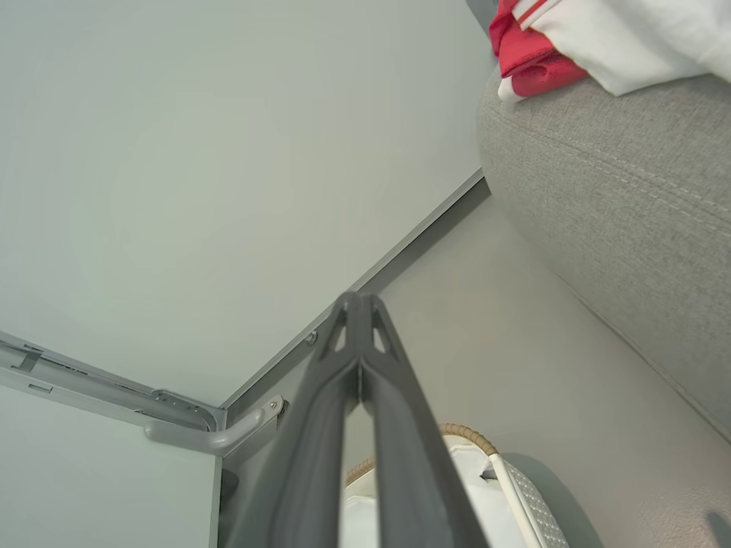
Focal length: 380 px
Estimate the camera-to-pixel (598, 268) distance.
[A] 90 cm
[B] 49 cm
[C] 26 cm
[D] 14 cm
C
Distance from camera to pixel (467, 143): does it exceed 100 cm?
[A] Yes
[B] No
B
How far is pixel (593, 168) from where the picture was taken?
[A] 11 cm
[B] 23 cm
B
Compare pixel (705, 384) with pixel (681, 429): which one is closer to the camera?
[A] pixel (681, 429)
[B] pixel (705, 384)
B
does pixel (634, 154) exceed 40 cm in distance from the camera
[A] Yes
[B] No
B
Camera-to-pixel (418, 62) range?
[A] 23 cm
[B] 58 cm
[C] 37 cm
B
